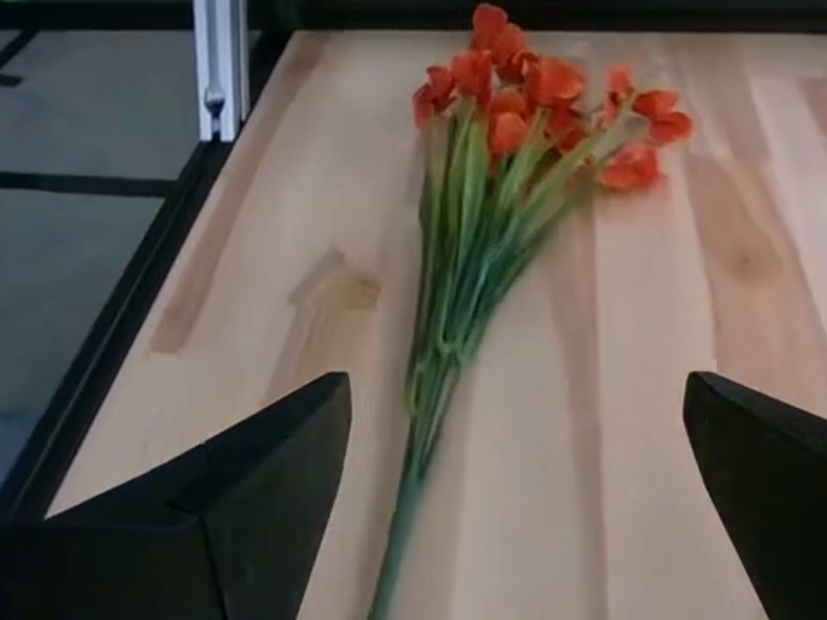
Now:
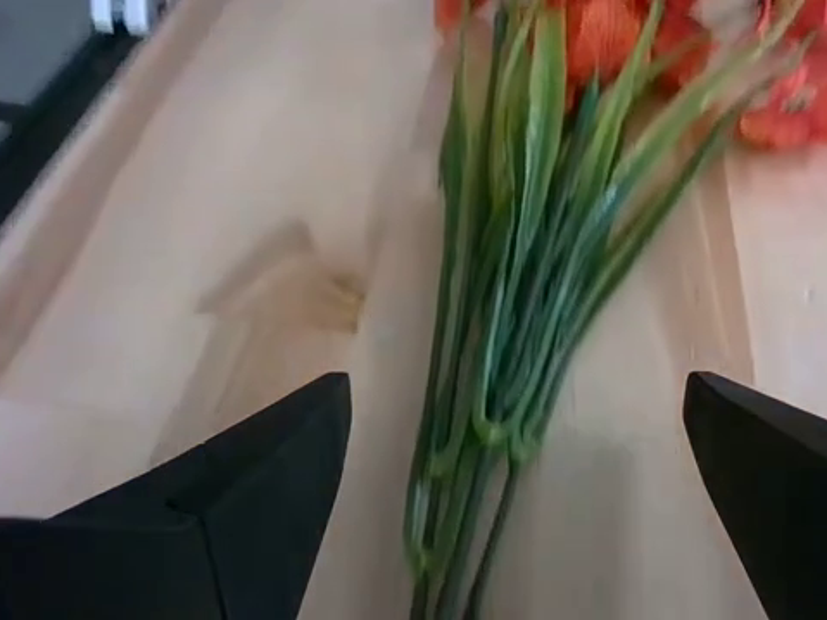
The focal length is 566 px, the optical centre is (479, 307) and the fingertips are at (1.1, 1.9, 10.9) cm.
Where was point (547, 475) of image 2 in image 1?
[478, 392]
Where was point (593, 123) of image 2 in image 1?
[504, 184]
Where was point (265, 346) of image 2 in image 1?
[325, 321]
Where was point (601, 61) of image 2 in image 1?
[508, 147]
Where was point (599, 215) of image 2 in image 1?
[508, 235]
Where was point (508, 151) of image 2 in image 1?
[455, 204]
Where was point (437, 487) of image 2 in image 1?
[420, 376]
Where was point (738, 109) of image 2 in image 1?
[599, 167]
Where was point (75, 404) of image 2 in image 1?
[224, 359]
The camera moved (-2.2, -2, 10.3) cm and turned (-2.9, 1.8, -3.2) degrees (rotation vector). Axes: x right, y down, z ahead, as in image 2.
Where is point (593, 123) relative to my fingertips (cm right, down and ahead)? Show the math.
Match in image 1: (504, 184)
Lens distortion: small
Without the rotation = (504, 184) rotated by (2.9, -1.8, 3.2) degrees = (494, 155)
Shift in x = 494 - 593 = -99 px
Pixels from centre = 494 - 479 = 15 px
Depth = (focal length * move right - pixels from centre * move ahead) / shift = (566 * (-2.2) - 15 * 10.3) / (-99) = (-1245.2 - 154.5) / (-99) = -1399.7 / (-99) = 14.1 cm
Right of the camera = (x - centre x) * depth / focal length = (593 - 479) * 14.1 / 566 = 2.8 cm
Down from the camera = (y - centre y) * depth / focal length = (123 - 307) * 14.1 / 566 = -4.6 cm
Offset = (right, down, depth) - fingertips = (2.8, -4.6, 14.1) - (1.1, 1.9, 10.9) = (1.7, -6.5, 3.2) cm
Is that point where the fingertips would close? no
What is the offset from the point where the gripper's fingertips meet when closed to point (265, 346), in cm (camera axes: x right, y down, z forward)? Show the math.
Match in image 1: (325, 321)
Lens distortion: small
Without the rotation = (325, 321) rotated by (2.9, -1.8, 3.2) degrees = (306, 283)
Shift in y = 283 - 346 = -63 px
Pixels from centre = 283 - 307 = -24 px
Depth = (focal length * move down - pixels from centre * move ahead) / shift = (566 * (-2) - (-24) * 10.3) / (-63) = (-1132 - (-247.2)) / (-63) = -884.8 / (-63) = 14.0 cm
Right of the camera = (x - centre x) * depth / focal length = (265 - 479) * 14.0 / 566 = -5.3 cm
Down from the camera = (y - centre y) * depth / focal length = (346 - 307) * 14.0 / 566 = 1.0 cm
Offset = (right, down, depth) - fingertips = (-5.3, 1.0, 14.0) - (1.1, 1.9, 10.9) = (-6.4, -0.9, 3.1) cm
Is that point where the fingertips would close? no
